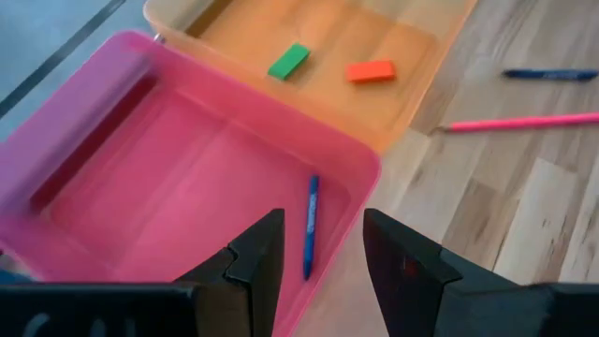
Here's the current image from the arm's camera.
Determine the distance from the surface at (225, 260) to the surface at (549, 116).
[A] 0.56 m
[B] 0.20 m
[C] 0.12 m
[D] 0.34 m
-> [D] 0.34 m
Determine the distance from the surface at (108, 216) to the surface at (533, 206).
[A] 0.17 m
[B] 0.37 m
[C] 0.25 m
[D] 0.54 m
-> [B] 0.37 m
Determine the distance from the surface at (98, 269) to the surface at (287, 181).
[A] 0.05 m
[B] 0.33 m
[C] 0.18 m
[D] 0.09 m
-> [C] 0.18 m
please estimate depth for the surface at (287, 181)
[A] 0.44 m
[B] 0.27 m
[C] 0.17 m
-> [B] 0.27 m
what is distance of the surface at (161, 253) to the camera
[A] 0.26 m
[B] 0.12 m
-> [A] 0.26 m
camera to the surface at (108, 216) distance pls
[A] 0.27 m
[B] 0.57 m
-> [A] 0.27 m
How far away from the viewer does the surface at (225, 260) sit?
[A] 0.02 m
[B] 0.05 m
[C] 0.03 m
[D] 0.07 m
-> [D] 0.07 m
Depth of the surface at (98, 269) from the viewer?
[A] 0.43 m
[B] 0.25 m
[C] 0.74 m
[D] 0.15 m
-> [B] 0.25 m
